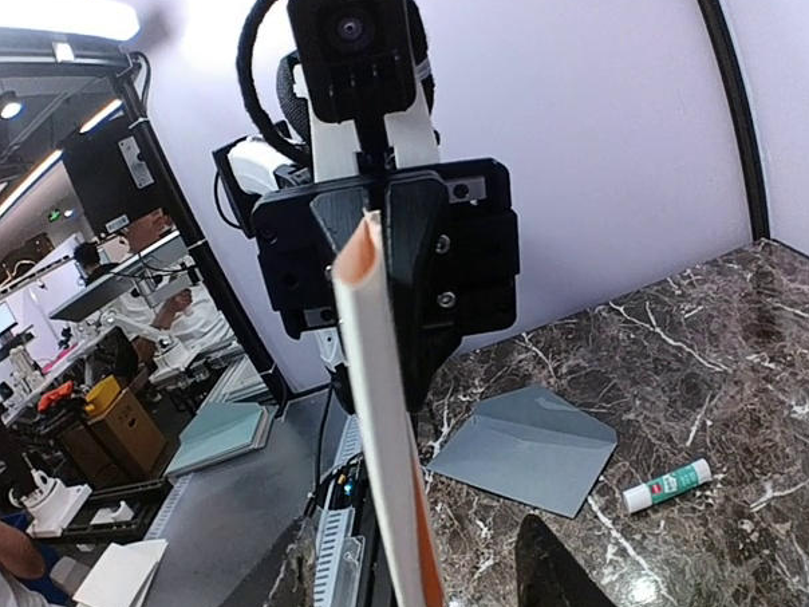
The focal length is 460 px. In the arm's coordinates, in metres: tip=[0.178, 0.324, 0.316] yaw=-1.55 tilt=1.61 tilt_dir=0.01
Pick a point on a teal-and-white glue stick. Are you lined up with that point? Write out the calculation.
Teal-and-white glue stick: at (687, 477)
Going straight down, the gripper lands: below the picture
Gap right in the picture ≈ 0.167 m
Gap up in the picture ≈ 0.207 m
Picture right, in the arm's axes = (cos(yaw), sin(yaw)) = (cos(-1.55), sin(-1.55)) = (0.021, -1.000)
Picture up, in the arm's axes = (-sin(yaw), cos(yaw)) = (1.000, 0.021)
Move = gap right · picture right + gap up · picture up = 0.167 · (0.021, -1.000) + 0.207 · (1.000, 0.021) = (0.211, -0.163) m
New position = tip + move = (0.178, 0.324) + (0.211, -0.163) = (0.389, 0.161) m
Distance to move = √(0.211² + (-0.163)²) = 0.267 m
Lined up (within 0.02 m)? 0.267 ≥ 0.02, so no
